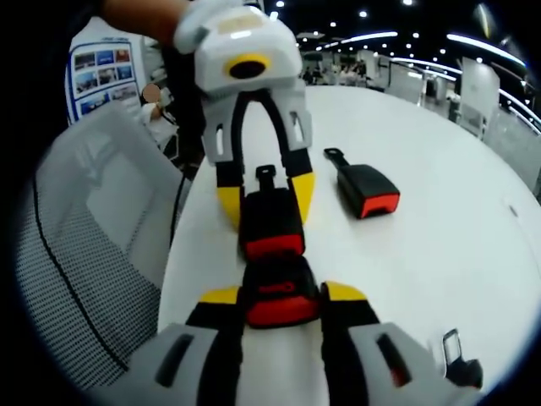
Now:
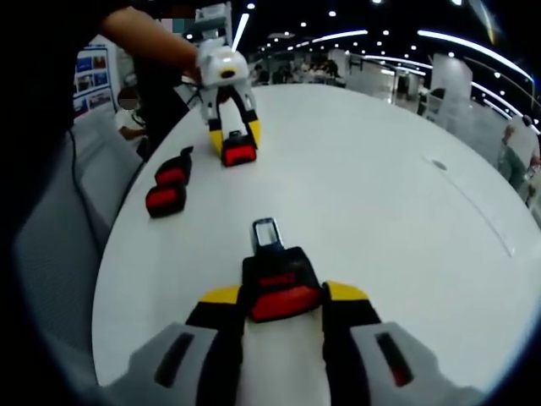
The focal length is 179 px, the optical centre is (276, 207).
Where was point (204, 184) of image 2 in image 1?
[335, 255]
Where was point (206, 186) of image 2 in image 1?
[342, 260]
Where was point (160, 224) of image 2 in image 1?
[278, 339]
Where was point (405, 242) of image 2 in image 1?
out of view
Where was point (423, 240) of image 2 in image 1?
out of view
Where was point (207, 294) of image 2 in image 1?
on the gripper
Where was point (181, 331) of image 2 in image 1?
on the gripper
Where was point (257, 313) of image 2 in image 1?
on the gripper
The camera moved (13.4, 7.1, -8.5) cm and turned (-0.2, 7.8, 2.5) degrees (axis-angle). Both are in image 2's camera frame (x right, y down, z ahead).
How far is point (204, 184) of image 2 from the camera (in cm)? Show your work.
Same point in image 1: (335, 255)
Lens distortion: too large to triangulate
Depth ≈ 23.6 cm
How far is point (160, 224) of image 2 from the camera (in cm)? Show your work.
Same point in image 1: (278, 339)
Lens distortion: too large to triangulate
Depth ≈ 18.5 cm
